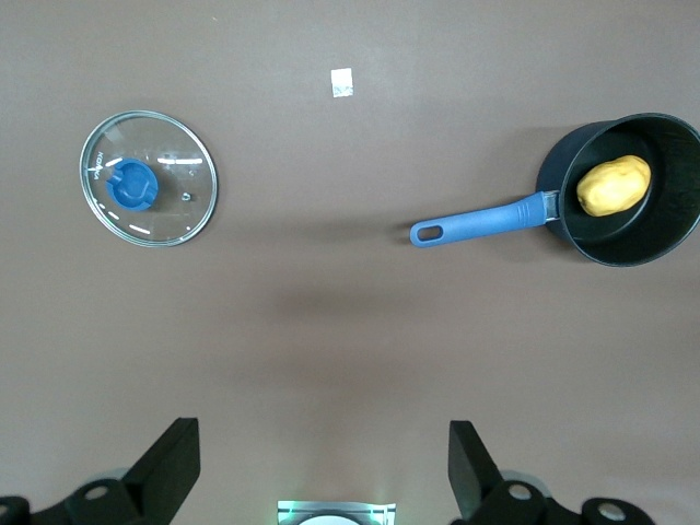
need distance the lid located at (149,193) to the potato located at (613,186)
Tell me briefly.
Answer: roughly 54.7 centimetres
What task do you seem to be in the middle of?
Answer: Possibly covering a saucepan with its lid.
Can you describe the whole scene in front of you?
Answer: I'm looking down at a plain greyish surface with a round glass lid with a blue knob on the left and a dark saucepan with a blue handle on the right. A yellow, potato-like object sits inside the pan, and there is a small white square near the top. Two black gripper fingers reach in from the bottom edge.
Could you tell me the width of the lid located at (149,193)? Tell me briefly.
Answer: Around 17.0 centimetres, I'd say.
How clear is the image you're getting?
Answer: It is fairly sharp and evenly lit, with soft shadows and some bright reflections on the glass.
